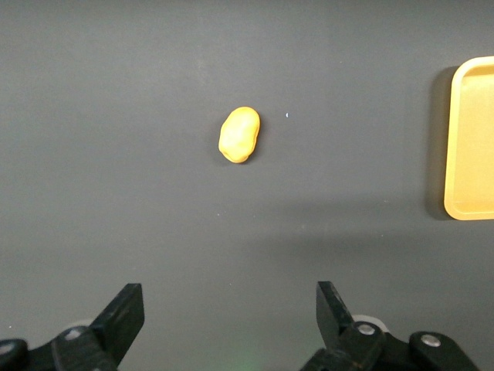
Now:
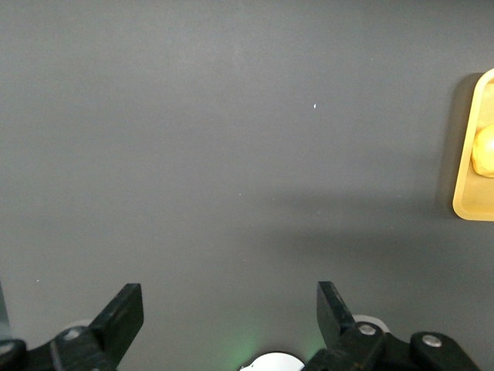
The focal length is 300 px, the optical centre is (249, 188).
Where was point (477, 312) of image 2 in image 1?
[485, 319]
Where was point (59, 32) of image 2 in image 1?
[13, 62]
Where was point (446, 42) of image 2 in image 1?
[415, 38]
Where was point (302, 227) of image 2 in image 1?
[288, 244]
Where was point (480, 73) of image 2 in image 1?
[455, 67]
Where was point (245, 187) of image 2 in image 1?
[223, 207]
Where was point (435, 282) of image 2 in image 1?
[436, 290]
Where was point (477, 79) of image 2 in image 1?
[453, 73]
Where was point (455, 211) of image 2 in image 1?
[447, 212]
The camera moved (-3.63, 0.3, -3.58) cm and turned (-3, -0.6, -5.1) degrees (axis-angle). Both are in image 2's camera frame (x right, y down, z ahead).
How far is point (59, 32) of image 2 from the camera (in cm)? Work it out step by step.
In image 1: (13, 62)
Lens distortion: small
With the camera's turn undone = (13, 62) rotated by (3, 0.6, 5.1) degrees = (25, 23)
Parallax in x = 25 − 59 = -34 px
Pixels from centre = 25 − 249 = -224 px
Depth = (focal length × move right − pixels from centre × move ahead) ÷ parallax = (300 × (-3.63) − (-224) × (-3.58)) ÷ (-34) = (-1089 − 801.92) ÷ (-34) = -1890.92 ÷ (-34) = 55.6 cm
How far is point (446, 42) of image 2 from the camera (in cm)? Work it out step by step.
In image 1: (415, 38)
Lens distortion: small
With the camera's turn undone = (415, 38) rotated by (3, 0.6, 5.1) degrees = (438, 33)
Parallax in y = 33 − 42 = -9 px, too small to triangulate
Estimated depth ≈ 50.3 cm
